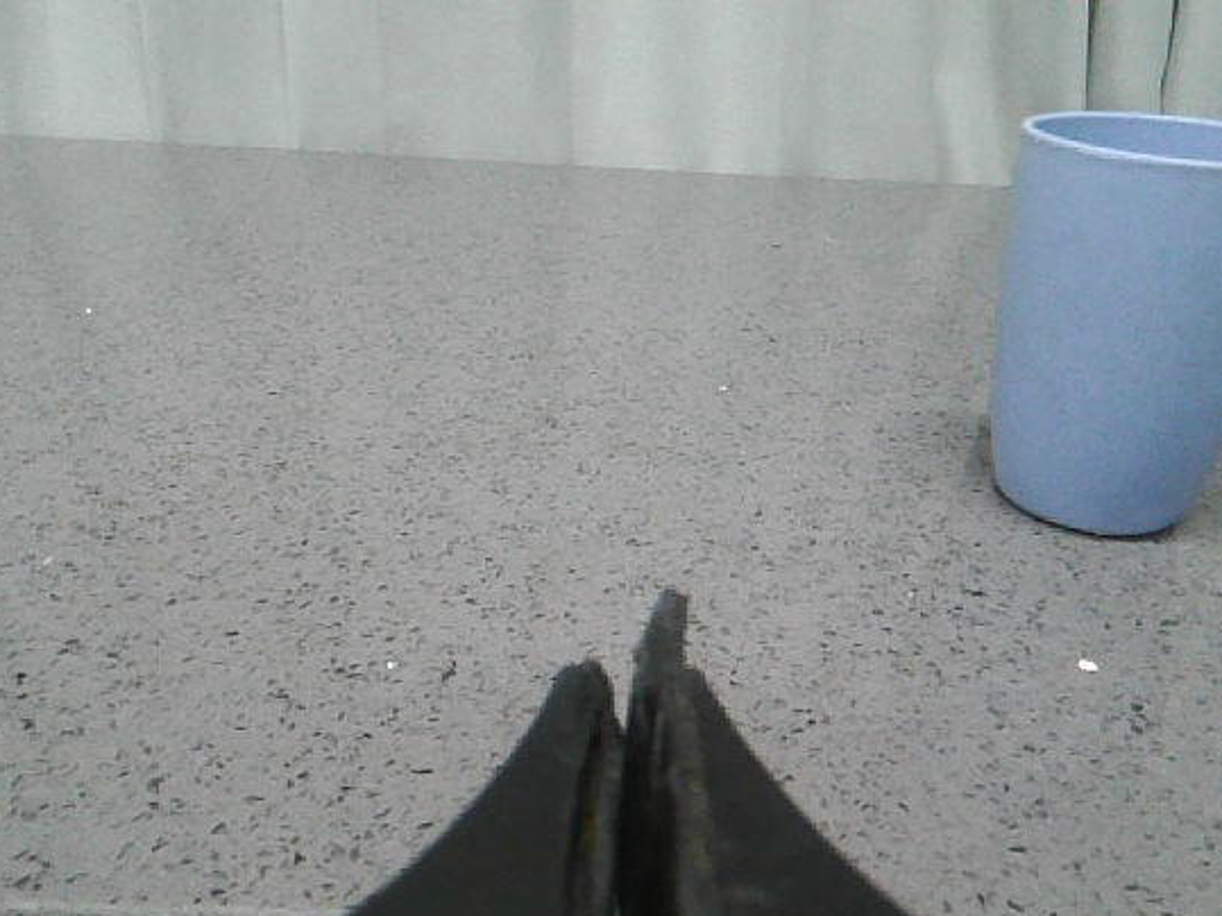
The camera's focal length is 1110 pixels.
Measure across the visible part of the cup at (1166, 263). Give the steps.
Physical size ≈ 12.0 cm
Edges: (1126, 533), (1188, 118)
Apparent size = √((1188 - 1126)² + (533 - 118)²) = 420 px
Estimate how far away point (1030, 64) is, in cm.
73.0
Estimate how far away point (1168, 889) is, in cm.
20.0
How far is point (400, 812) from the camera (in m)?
0.208
